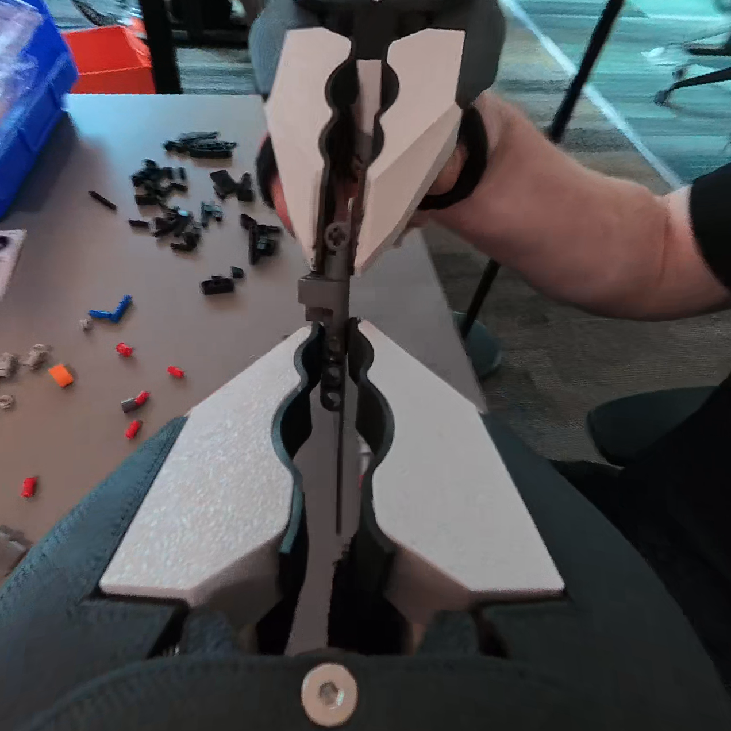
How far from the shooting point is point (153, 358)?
0.30 m

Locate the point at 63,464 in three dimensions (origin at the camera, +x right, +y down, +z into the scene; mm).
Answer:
(-173, 57, 251)

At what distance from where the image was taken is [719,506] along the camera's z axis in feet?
0.99

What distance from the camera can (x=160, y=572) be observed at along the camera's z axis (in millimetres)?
63

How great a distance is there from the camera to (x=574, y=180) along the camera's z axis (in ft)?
1.05

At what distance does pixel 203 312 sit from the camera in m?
0.33

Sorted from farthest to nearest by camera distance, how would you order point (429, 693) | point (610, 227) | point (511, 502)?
point (610, 227), point (511, 502), point (429, 693)

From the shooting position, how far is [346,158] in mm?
179

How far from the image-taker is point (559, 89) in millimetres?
2376

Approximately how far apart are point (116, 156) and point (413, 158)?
0.40 m

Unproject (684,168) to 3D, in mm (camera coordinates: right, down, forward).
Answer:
(1314, -821, 2052)

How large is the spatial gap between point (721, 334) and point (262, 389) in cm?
176.6

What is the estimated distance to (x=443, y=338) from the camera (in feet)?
1.12

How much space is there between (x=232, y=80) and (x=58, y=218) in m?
2.09

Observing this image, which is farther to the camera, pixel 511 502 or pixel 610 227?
pixel 610 227

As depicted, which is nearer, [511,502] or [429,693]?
[429,693]

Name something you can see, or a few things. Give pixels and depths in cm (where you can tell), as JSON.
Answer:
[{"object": "black holed lego beam", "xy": [331, 374]}, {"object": "grey connector", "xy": [322, 293], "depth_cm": 13.2}, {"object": "grey table", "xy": [93, 478]}]

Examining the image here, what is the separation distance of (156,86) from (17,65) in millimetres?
1301
